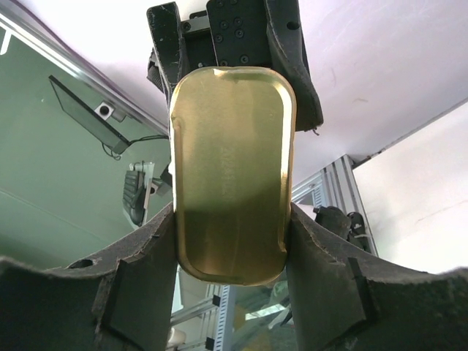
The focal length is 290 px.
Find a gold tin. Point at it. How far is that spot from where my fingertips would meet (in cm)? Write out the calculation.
Where the fingertips would meet: pixel (232, 207), depth: about 14.9 cm
Gold tin: pixel (232, 113), depth: about 11.2 cm
Forward = object depth - fingertip depth = 11.2 - 14.9 = -3.7 cm
Right of the fingertips: about 0.1 cm
Down from the fingertips: about -4.1 cm
Total distance = sqrt(forward^2 + right^2 + down^2) = sqrt((-3.7)^2 + 0.1^2 + (-4.1)^2) = 5.5 cm
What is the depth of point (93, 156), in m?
1.07
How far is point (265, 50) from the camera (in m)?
0.20
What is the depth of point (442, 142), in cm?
59.2
